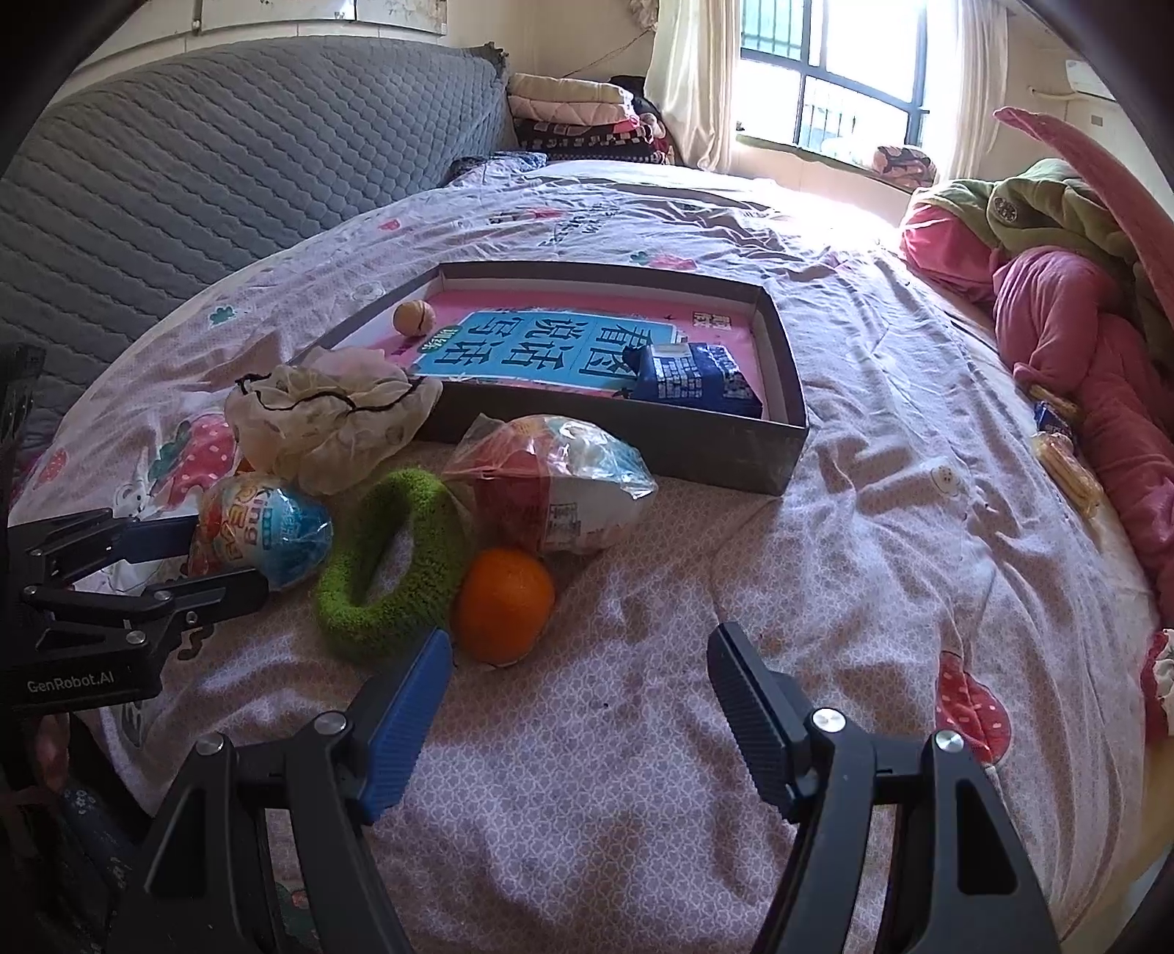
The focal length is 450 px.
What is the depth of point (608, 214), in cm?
57.1
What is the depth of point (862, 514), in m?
0.197
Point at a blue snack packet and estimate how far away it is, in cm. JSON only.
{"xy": [687, 376], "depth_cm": 20.8}
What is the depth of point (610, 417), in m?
0.193
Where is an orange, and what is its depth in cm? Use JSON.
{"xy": [503, 604], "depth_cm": 13.7}
